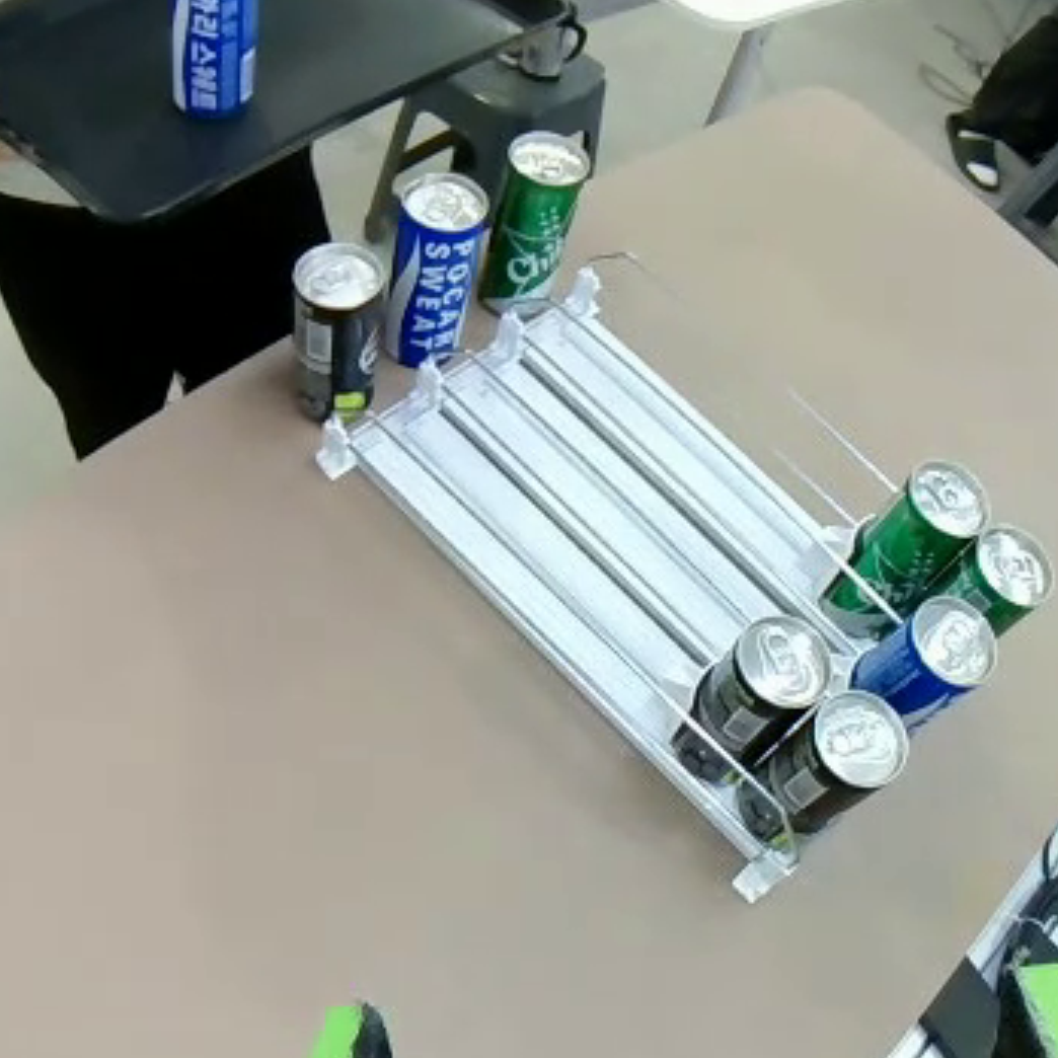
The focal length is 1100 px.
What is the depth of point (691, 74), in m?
2.533
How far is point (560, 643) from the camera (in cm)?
65.1
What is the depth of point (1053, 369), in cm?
89.4
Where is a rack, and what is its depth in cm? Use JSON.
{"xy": [560, 469], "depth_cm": 70.3}
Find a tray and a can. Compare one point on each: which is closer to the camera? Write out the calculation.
Tray: at (363, 19), depth: about 64.9 cm
Can: at (776, 673), depth: about 53.9 cm
Depths: 53.9 < 64.9
Closer to the camera: can
